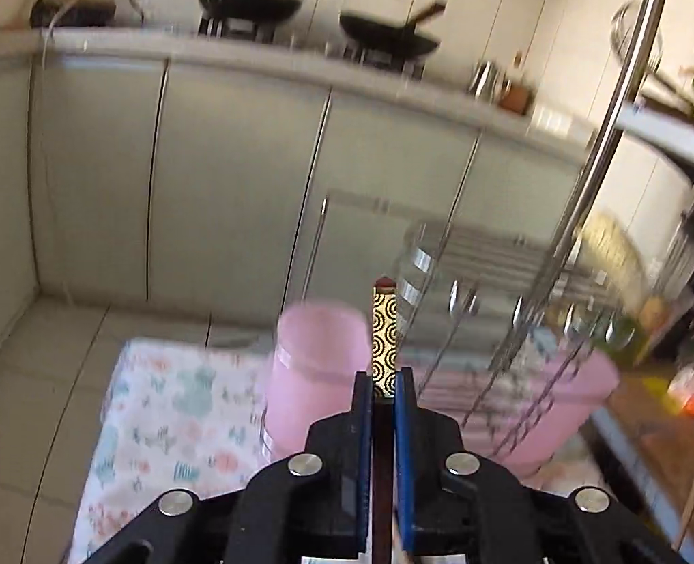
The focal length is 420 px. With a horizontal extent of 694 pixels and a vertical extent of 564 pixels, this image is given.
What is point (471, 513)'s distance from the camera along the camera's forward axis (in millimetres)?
70

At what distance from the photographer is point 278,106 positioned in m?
0.89

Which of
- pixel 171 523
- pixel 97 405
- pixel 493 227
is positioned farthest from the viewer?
pixel 493 227

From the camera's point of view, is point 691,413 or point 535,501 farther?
point 691,413

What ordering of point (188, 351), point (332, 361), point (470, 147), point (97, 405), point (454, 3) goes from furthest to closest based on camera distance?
1. point (454, 3)
2. point (470, 147)
3. point (97, 405)
4. point (188, 351)
5. point (332, 361)

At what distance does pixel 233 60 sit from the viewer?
2.650ft

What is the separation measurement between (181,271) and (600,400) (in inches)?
40.78

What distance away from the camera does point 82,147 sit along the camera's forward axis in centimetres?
84.9

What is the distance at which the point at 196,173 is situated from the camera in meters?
0.94

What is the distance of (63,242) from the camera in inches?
38.14

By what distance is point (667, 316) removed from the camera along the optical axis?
0.52 metres

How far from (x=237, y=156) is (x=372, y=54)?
1.703 ft

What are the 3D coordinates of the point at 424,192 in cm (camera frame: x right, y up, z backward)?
(19.9, 23.2, -105.6)

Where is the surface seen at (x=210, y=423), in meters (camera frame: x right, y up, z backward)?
(-0.128, -0.130, -0.360)

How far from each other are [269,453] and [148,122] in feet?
2.79

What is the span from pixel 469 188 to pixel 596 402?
0.87 meters

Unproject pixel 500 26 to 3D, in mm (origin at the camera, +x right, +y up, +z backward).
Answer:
(566, 974, -1312)

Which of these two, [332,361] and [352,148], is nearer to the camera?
[332,361]

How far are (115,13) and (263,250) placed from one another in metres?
1.05

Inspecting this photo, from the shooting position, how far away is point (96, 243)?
0.99m

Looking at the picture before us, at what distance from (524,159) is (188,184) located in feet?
2.88

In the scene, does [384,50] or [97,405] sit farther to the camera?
[384,50]

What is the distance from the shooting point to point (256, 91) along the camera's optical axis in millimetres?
865
